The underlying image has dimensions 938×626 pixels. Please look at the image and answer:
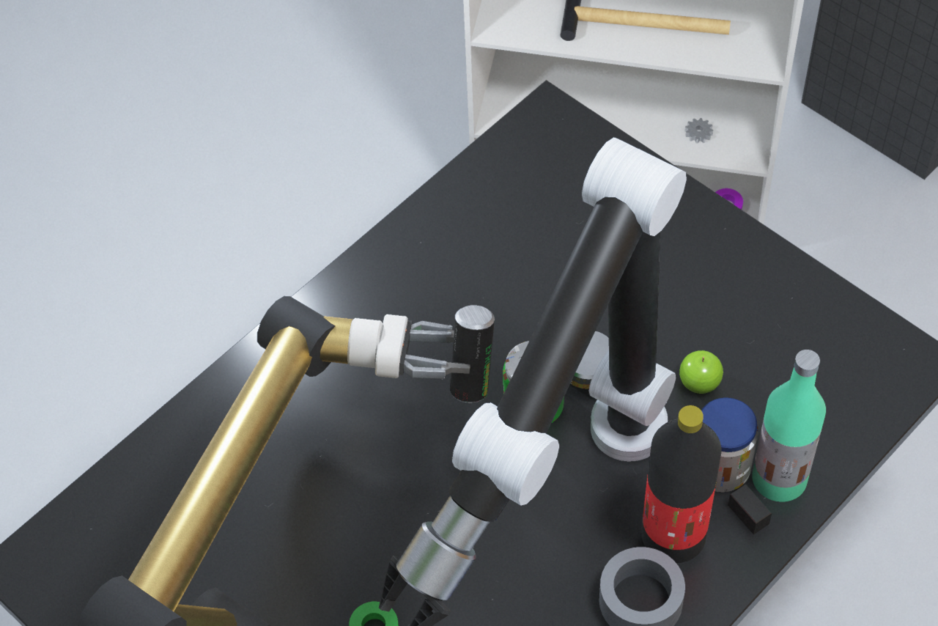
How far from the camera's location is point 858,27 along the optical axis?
3.42 m

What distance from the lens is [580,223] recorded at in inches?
107.76

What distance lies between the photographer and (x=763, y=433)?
2369 mm

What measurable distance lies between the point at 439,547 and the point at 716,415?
0.58 meters

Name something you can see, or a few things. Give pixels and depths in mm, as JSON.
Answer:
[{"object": "bottle", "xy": [790, 432], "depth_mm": 2309}]

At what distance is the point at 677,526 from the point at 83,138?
1.85 meters

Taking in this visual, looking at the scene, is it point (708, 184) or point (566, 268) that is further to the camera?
point (708, 184)

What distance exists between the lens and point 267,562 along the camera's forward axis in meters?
2.43

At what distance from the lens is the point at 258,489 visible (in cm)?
249.2

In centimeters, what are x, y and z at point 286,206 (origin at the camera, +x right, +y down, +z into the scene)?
(-36.4, -21.3, 358.2)

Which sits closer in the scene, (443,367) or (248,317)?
(443,367)

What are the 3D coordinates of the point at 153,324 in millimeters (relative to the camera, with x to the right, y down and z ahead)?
(-604, 22, 3430)

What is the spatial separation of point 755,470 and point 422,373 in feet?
1.56

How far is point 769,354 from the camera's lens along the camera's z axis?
259.5 centimetres

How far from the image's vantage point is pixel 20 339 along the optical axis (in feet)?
11.22

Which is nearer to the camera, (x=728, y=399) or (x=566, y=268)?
(x=566, y=268)

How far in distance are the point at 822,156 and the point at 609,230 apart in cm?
174.1

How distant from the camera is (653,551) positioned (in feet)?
7.77
